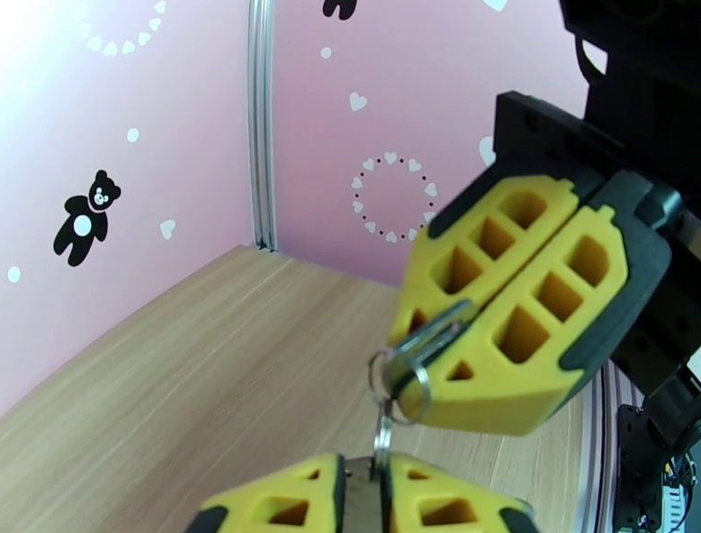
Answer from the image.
**Which is the far one, point [79, 327] or the thin metal key at [382, 440]?**
point [79, 327]

**Which is farther out, point [112, 271] or point [427, 360]?**
point [112, 271]

**Pick the farther one: point [274, 131] or point [386, 309].**
point [274, 131]

**Report the depth value at point [247, 471]. Use centimeters. Roughly is fine. Leave out the unit.**
34

**Give me the direct distance from point [386, 309] to the thin metal key at [382, 440]. Use centimeters. Roughly is fine. Leave out the unit.**
52

**how far is it point [79, 327] to point [466, 126]
Use centimeters. Roughly is fine. Leave out the unit.**
71

**I want to know how far point [466, 126] is from the camera. Use centimeters. Roughly is fine. Leave out the unit.**
58

